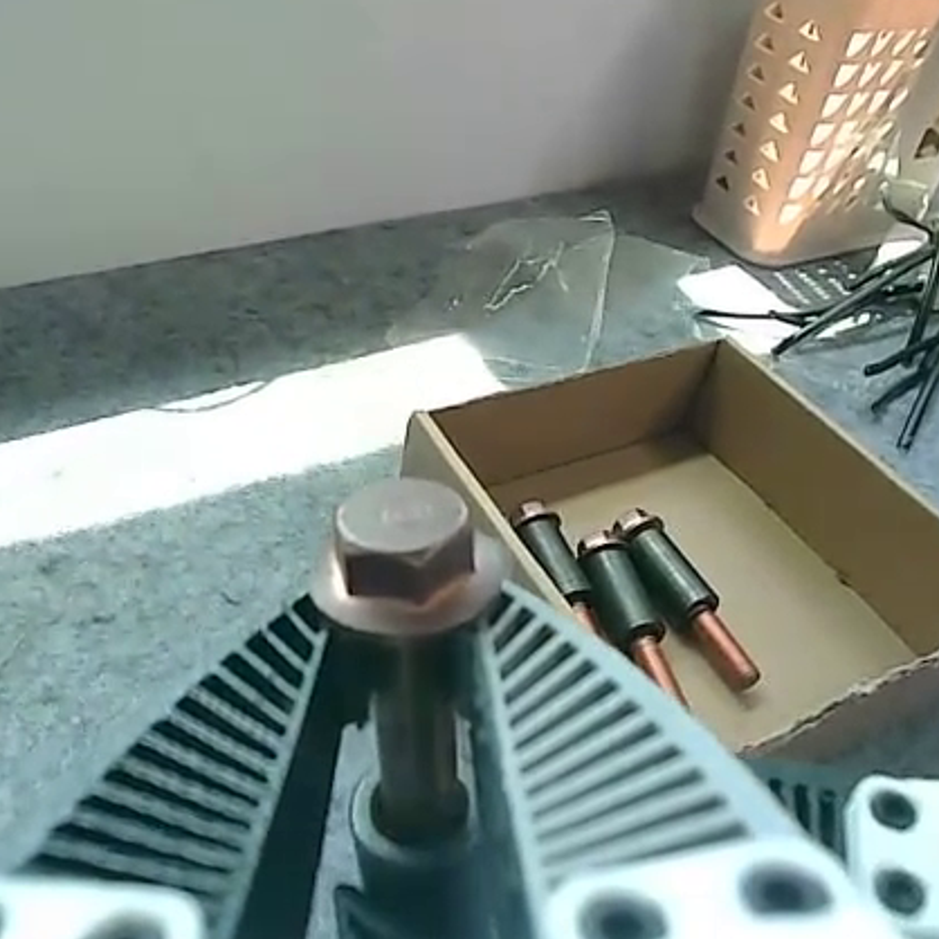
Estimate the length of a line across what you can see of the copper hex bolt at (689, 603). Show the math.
Physical span ≈ 7.5 cm
Opposite edges: (633, 510), (742, 691)
Span in pixels = √((742 - 633)² + (691 - 510)²) = 211 px
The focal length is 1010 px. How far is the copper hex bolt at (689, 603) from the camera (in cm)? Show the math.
Depth = focal length × physical span / span in pixels = 1010 × 7.5 / 211 = 35.9 cm
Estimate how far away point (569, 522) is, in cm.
39.9
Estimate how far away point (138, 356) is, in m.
0.449
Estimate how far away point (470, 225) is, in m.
0.578
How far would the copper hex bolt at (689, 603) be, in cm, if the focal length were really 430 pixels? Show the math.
Depth = focal length × physical span / span in pixels = 430 × 7.5 / 211 = 15.3 cm
